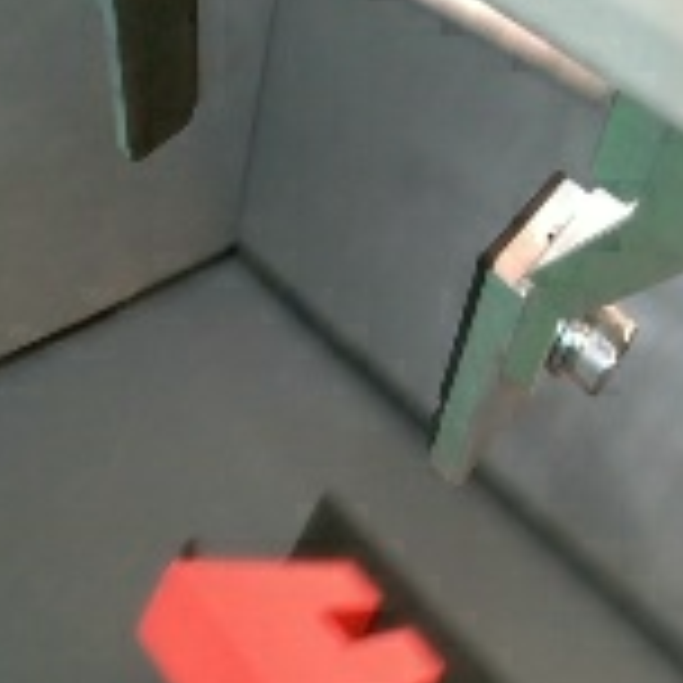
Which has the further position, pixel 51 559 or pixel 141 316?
pixel 141 316

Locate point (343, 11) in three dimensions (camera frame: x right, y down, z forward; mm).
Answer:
(0, -201, 591)

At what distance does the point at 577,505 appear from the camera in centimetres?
44.3

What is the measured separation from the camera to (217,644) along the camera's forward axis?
0.221 meters

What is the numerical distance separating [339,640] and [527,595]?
17.8 centimetres

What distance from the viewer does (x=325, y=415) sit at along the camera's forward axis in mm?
479

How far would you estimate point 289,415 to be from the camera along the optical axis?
0.471 metres

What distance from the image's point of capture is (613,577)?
42.8 cm

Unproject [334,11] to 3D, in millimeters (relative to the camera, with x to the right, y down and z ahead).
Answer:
(-7, -203, 594)

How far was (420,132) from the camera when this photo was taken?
54.2cm

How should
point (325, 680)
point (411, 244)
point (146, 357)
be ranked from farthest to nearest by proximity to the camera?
point (411, 244), point (146, 357), point (325, 680)

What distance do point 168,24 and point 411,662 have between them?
242 millimetres

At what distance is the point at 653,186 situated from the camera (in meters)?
0.096

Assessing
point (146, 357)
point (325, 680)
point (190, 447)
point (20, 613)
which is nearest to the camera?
point (325, 680)

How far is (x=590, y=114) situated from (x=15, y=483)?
16.22 inches

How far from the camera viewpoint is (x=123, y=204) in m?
0.503

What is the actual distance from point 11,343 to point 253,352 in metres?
0.166

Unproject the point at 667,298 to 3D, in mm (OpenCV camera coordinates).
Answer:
(197, -19, 459)

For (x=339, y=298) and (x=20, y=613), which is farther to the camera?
(x=339, y=298)

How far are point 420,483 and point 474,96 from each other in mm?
220

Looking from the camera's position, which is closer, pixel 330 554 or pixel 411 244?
pixel 330 554

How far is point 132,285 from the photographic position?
0.502 metres

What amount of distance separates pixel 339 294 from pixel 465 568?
0.182 m
